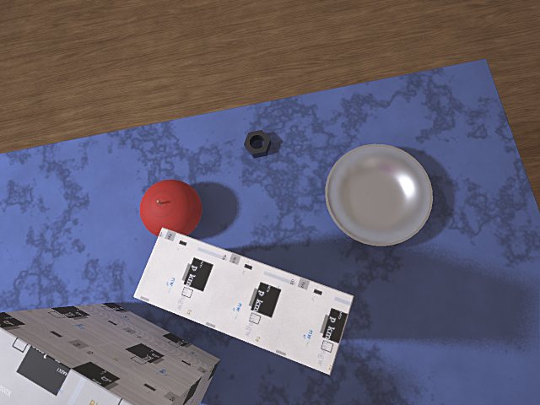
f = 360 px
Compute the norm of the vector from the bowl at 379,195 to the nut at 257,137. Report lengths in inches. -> The estimated distance from the nut at 257,137 to the bowl at 379,195 is 7.1 inches.
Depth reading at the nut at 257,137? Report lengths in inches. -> The distance between the lens and the nut at 257,137 is 19.7 inches.
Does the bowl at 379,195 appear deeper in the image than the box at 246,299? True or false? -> true
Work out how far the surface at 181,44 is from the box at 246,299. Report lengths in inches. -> Going straight from the surface at 181,44 to the box at 246,299 covers 49.6 inches.
